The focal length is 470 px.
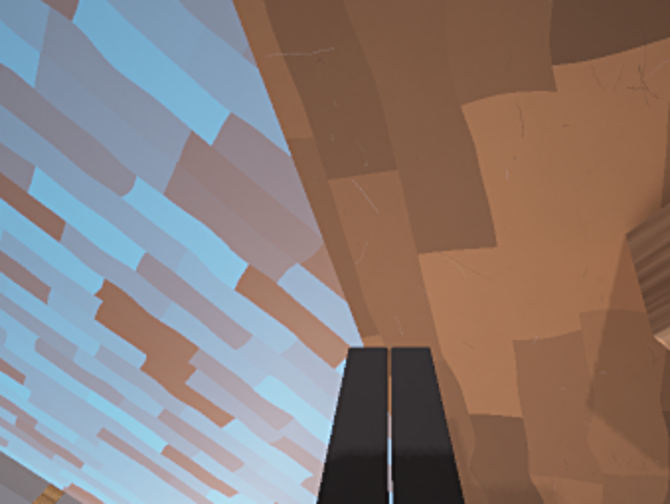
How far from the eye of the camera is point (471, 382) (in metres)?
0.19

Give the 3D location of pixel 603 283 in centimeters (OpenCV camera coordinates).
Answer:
(8.7, 1.0, 14.4)

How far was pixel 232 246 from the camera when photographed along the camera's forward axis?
0.20 meters

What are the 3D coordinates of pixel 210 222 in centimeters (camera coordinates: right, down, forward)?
(-4.9, -1.1, 19.4)

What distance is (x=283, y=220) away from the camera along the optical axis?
179 millimetres

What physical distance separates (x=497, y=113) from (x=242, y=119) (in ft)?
0.27

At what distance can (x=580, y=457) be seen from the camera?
186 millimetres

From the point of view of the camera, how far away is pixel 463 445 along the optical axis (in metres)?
0.21

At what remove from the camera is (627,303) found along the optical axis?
144mm

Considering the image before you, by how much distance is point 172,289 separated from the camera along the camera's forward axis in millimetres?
224

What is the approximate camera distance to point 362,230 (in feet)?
0.55

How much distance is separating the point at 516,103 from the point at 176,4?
4.18 inches

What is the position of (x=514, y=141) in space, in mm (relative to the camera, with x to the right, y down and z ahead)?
(52, -32, 133)

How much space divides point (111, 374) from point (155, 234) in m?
0.12

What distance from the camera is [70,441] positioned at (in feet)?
1.17
